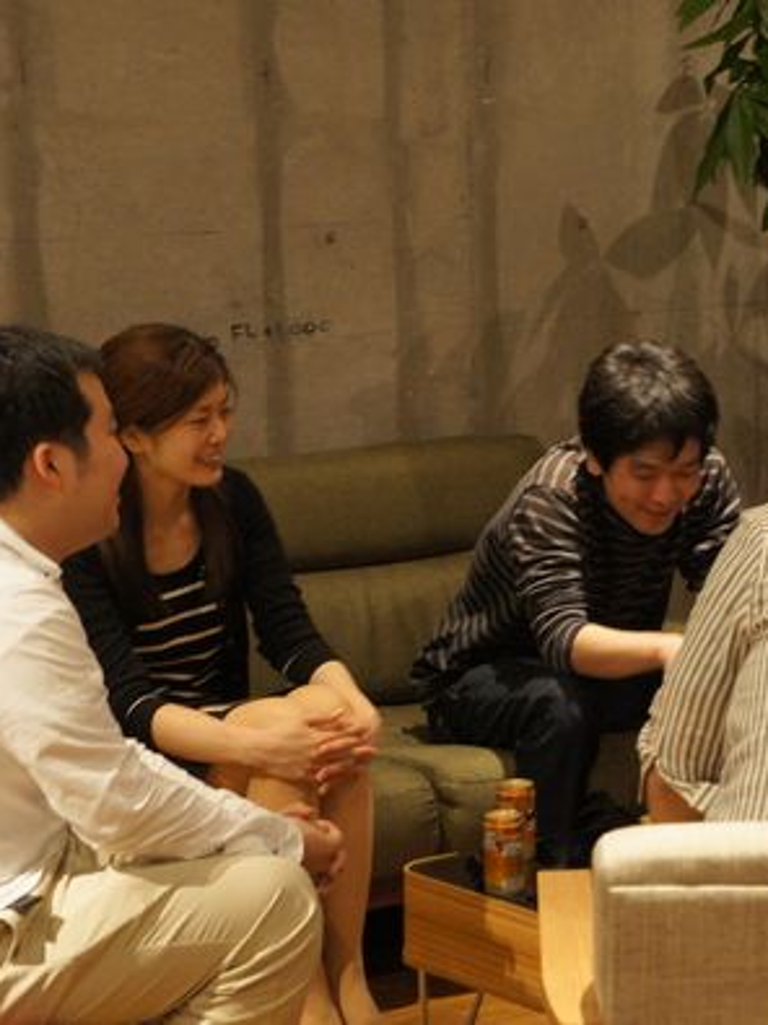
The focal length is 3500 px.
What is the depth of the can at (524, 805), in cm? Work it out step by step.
Edge pixels: (532, 782), (533, 859)
True span ≈ 10.5 cm
Span in the image = √((533 - 532)² + (859 - 782)²) = 77 px
Depth = focal length × true span / span in the image = 3500 × 10.5 / 77 = 477.3 cm
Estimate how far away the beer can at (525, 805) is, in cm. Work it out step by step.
Edge pixels: (532, 782), (533, 860)
True span ≈ 10.7 cm
Span in the image = √((533 - 532)² + (860 - 782)²) = 78 px
Depth = focal length × true span / span in the image = 3500 × 10.7 / 78 = 480.1 cm
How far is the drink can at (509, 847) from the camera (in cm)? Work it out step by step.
Edge pixels: (505, 807), (508, 898)
True span ≈ 12.0 cm
Span in the image = √((508 - 505)² + (898 - 807)²) = 91 px
Depth = focal length × true span / span in the image = 3500 × 12.0 / 91 = 461.5 cm
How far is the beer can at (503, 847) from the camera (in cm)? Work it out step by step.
Edge pixels: (504, 807), (507, 898)
True span ≈ 11.9 cm
Span in the image = √((507 - 504)² + (898 - 807)²) = 91 px
Depth = focal length × true span / span in the image = 3500 × 11.9 / 91 = 457.7 cm
